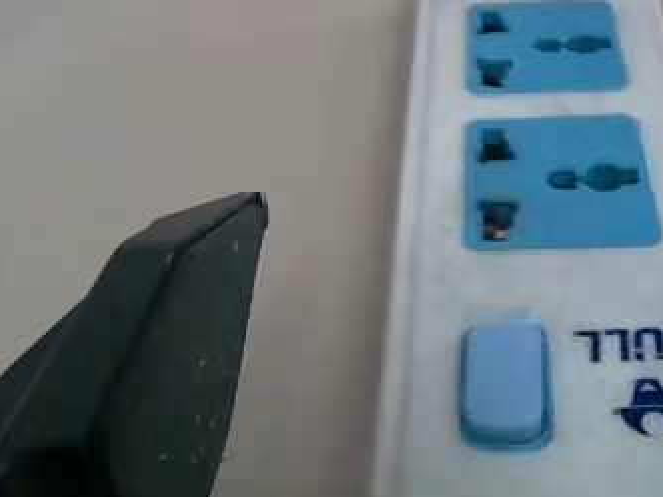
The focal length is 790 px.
The estimated depth of the point at [592, 454] from the camera is 10.1 cm.
Comparing the point at [472, 184] and the point at [474, 466], the smaller distance from the camera belongs to the point at [474, 466].
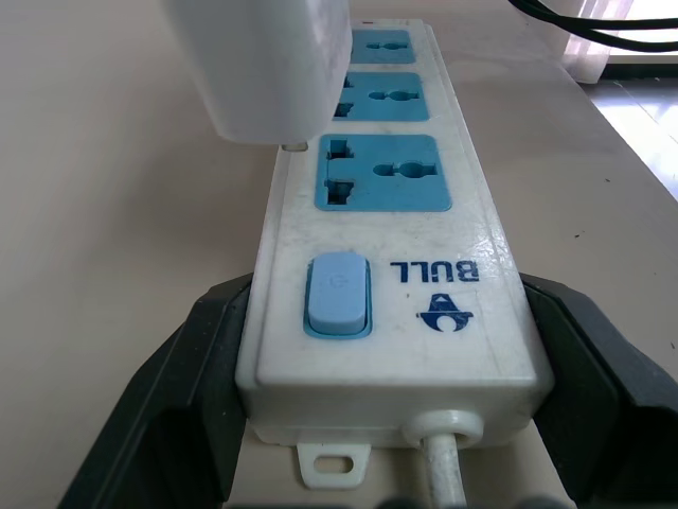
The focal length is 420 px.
The estimated depth of the point at [373, 188] from the camera is 10.4 cm.
Comparing the point at [350, 470] and the point at [439, 98], the smaller distance from the camera belongs to the point at [350, 470].
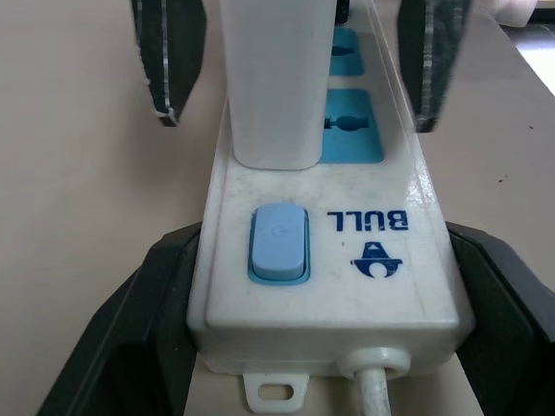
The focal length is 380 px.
The estimated depth of the point at [438, 97] from the camera is 7.9 cm.
Comparing the point at [398, 96] and the point at [353, 28], the smaller distance from the camera belongs to the point at [398, 96].
